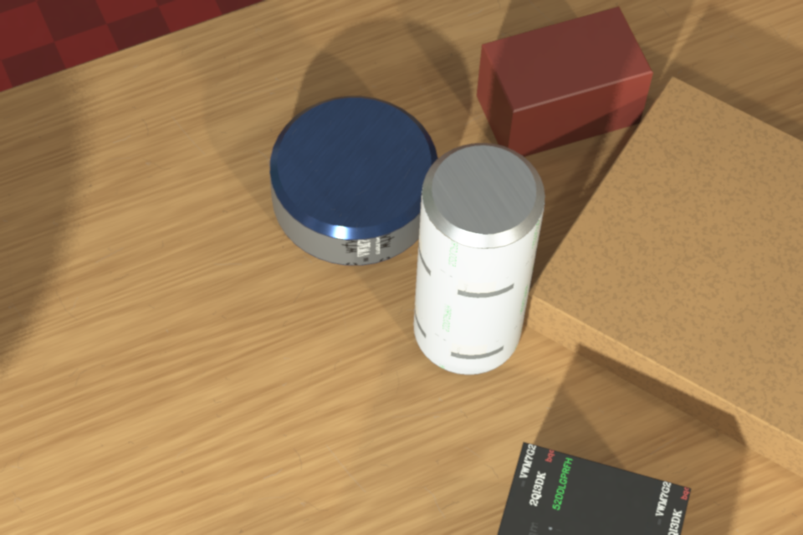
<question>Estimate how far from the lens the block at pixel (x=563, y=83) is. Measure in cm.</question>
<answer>88.2 cm.</answer>
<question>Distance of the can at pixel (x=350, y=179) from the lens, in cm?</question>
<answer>86.7 cm.</answer>
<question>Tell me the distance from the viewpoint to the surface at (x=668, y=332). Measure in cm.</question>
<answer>83.3 cm.</answer>
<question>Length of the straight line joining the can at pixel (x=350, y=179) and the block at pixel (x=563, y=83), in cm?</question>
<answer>11.9 cm.</answer>
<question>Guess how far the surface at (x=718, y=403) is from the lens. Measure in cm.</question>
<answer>82.1 cm.</answer>
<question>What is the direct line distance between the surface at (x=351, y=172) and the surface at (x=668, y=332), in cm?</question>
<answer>17.5 cm.</answer>
